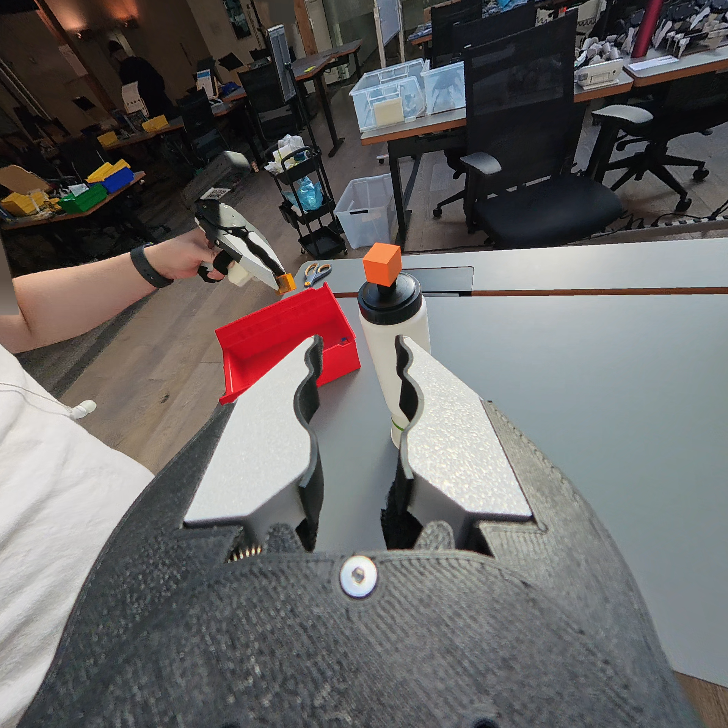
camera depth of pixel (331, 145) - 4.30 meters
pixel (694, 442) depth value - 0.43 meters
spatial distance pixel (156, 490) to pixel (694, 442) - 0.64 meters
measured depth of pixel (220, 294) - 2.46 meters
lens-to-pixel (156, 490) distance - 0.07 meters
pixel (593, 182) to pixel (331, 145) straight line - 4.02 meters
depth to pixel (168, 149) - 3.97 meters
